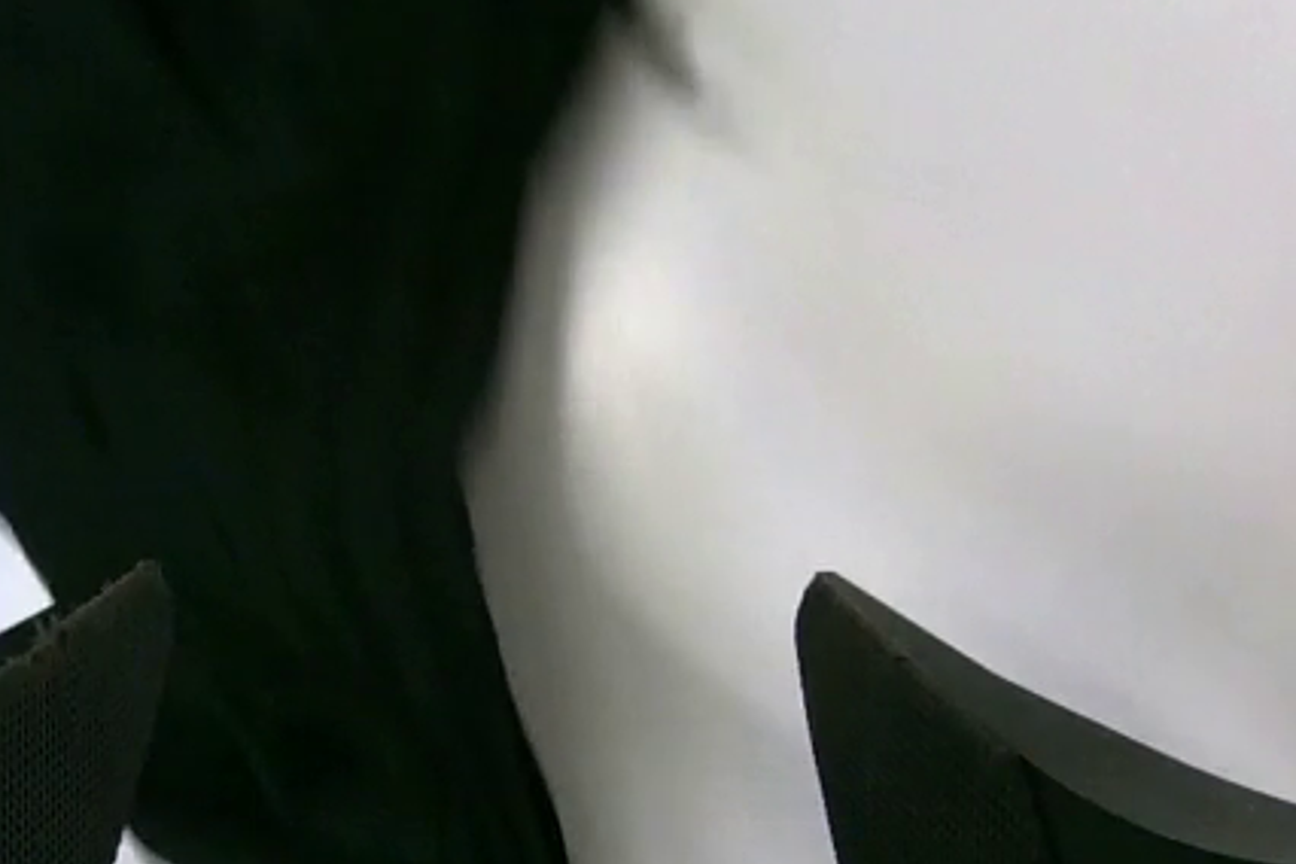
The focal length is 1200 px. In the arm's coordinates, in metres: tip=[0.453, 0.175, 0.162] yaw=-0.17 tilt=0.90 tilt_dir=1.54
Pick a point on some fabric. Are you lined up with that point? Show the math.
Fabric: pixel (123, 177)
Going straight down, the gripper lands at: (615, 526)
Error right in the picture ≈ -0.125 m
Error up in the picture ≈ 0.088 m
Picture right, in the arm's axes = (cos(yaw), sin(yaw)) = (cos(-0.17), sin(-0.17)) = (0.986, -0.169)
Picture up, in the arm's axes = (-sin(yaw), cos(yaw)) = (0.169, 0.986)
Move = error right × picture right + error up × picture up = -0.125 × (0.986, -0.169) + 0.088 × (0.169, 0.986) = (-0.108, 0.108) m
Goal = tip + move = (0.453, 0.175) + (-0.108, 0.108) = (0.345, 0.283) m
Length of the move = √((-0.108)² + 0.108²) = 0.153 m
Lined up (within 0.02 m)? 0.153 ≥ 0.02, so no
